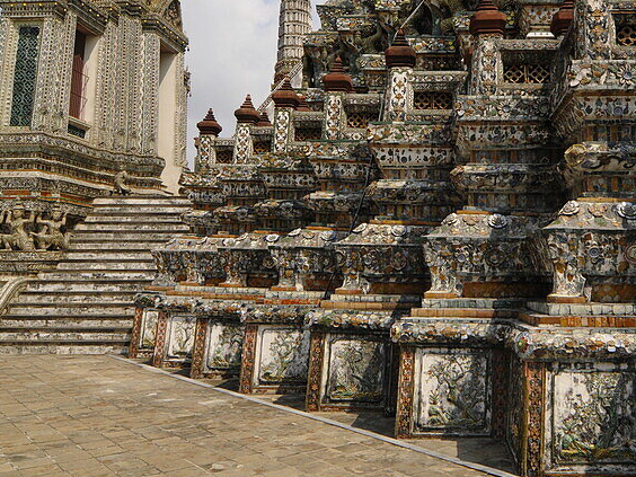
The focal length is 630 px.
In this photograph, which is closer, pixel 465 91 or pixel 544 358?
pixel 544 358

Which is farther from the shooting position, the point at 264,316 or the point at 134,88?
the point at 134,88

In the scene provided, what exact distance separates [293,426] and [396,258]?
2383 mm

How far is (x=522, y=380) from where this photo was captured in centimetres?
542

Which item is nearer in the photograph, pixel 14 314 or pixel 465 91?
pixel 465 91

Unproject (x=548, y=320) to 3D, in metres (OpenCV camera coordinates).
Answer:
(2.06, 0.74, 5.41)

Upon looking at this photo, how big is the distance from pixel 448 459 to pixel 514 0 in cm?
781

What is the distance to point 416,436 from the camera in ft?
22.5

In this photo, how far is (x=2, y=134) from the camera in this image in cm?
2283

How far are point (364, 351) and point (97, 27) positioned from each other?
75.4ft

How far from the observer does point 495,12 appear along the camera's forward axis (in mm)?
6982

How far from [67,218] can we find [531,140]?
18002 millimetres

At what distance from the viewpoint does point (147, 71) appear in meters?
29.1

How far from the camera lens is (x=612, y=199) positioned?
5556 millimetres

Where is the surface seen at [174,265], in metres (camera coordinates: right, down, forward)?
(-2.96, 0.54, 14.41)

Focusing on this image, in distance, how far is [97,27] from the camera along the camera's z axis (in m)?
26.9

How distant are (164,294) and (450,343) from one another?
832cm

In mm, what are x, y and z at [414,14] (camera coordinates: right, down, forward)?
(2106, -4908, 13317)

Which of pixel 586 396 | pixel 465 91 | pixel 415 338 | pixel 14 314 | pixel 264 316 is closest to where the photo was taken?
pixel 586 396

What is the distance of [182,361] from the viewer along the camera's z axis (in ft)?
43.3

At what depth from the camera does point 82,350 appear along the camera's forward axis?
1670 centimetres

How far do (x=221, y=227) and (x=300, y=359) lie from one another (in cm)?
519

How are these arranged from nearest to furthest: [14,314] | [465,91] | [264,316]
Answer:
[465,91], [264,316], [14,314]
